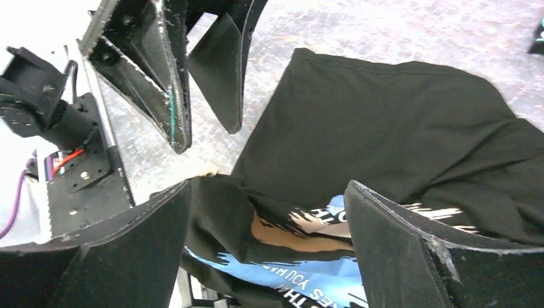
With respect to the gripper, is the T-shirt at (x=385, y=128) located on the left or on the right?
right
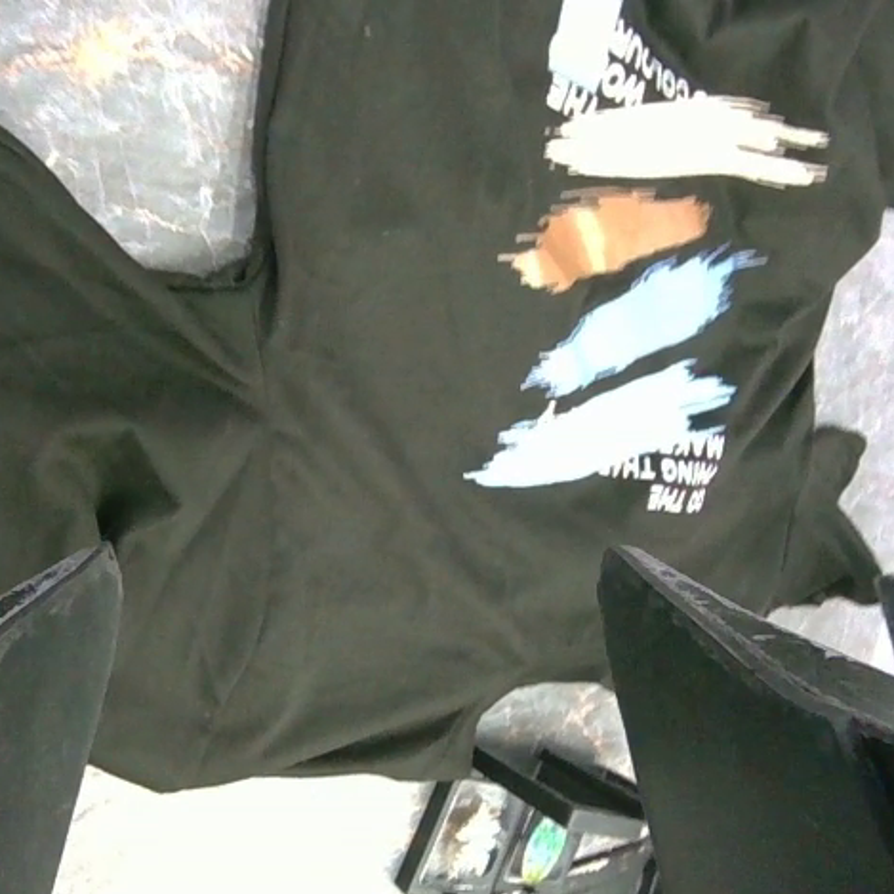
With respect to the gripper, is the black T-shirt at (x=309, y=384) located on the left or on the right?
left
